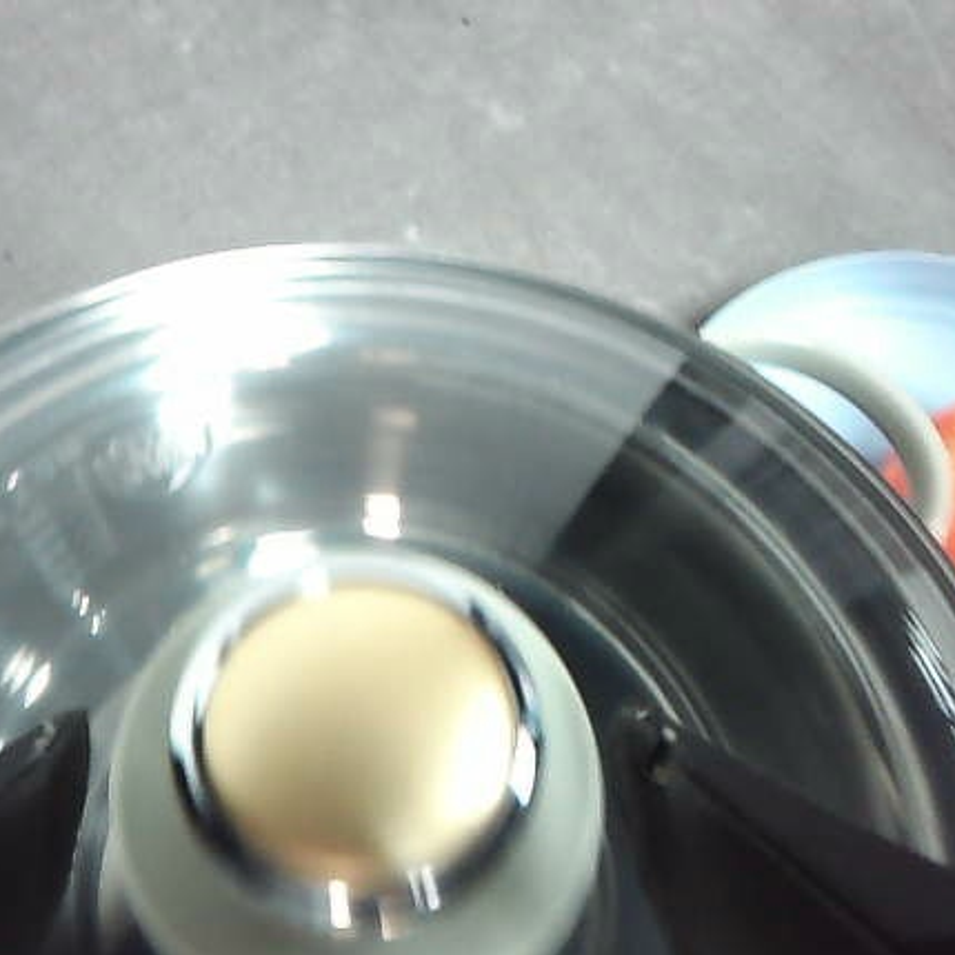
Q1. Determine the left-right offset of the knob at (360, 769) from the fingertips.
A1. Right by 0.1 cm

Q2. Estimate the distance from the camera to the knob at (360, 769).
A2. 12.6 cm

